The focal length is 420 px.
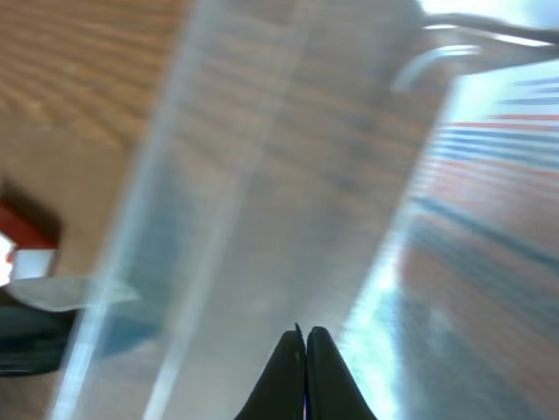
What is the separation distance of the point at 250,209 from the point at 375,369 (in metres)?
0.092

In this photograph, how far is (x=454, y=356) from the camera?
15.1cm

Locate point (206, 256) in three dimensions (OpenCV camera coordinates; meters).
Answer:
(-0.037, 0.024, 0.215)

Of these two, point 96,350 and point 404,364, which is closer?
point 404,364

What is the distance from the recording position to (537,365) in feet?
0.451

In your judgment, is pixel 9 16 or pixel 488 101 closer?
pixel 488 101

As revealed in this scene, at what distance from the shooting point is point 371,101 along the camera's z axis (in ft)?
0.570

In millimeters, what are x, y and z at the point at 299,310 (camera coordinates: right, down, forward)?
(10, 45, 186)

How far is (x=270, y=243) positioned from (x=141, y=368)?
110 mm

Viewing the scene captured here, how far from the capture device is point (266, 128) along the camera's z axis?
0.201m

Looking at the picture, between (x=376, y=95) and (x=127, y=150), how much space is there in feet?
0.502

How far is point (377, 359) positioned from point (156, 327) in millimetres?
125

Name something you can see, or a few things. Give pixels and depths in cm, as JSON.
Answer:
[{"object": "blurred tray", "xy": [219, 173], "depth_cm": 21.4}]

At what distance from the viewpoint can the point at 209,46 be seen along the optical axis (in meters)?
0.223

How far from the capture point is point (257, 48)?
0.206 m

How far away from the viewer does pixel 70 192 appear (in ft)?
0.909

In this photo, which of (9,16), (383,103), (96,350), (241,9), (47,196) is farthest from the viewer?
(9,16)

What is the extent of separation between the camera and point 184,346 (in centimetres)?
21.9
